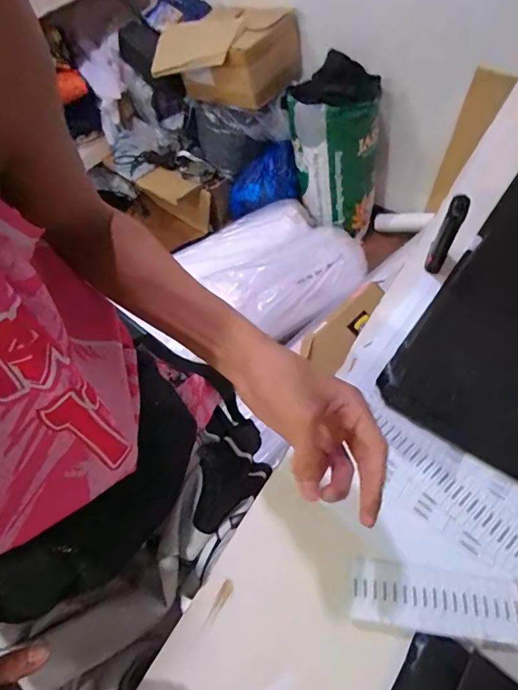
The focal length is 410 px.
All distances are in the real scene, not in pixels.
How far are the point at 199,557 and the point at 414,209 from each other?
1522 millimetres

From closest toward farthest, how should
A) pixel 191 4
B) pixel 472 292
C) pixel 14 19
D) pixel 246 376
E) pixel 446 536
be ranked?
pixel 14 19 → pixel 246 376 → pixel 446 536 → pixel 472 292 → pixel 191 4

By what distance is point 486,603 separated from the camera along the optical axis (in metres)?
0.324

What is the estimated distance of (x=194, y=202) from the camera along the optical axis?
65.93 inches

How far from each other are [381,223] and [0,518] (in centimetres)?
166.5

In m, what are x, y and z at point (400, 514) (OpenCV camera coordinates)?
(0.128, 0.154, 0.369)

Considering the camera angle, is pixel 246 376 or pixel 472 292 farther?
pixel 472 292

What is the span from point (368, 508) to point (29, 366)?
240 mm

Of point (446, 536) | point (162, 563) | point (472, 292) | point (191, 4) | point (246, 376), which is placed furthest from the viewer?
point (191, 4)

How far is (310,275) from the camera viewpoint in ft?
4.556

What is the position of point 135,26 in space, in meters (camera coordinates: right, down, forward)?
(-0.442, -1.138, 1.496)

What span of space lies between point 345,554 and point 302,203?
141.2 centimetres

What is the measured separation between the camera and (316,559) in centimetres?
37.5

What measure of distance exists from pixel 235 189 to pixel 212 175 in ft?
0.351

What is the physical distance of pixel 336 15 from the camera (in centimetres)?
135.5

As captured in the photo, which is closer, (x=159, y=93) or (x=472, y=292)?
(x=472, y=292)

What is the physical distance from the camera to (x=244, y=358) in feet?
1.038

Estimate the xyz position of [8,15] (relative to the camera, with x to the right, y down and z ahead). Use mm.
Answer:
(-126, -166, 211)

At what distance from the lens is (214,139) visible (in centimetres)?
155.7

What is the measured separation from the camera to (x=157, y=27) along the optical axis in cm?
147.9

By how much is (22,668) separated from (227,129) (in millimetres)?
1585

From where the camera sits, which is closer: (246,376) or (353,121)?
(246,376)

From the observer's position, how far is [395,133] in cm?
146.6
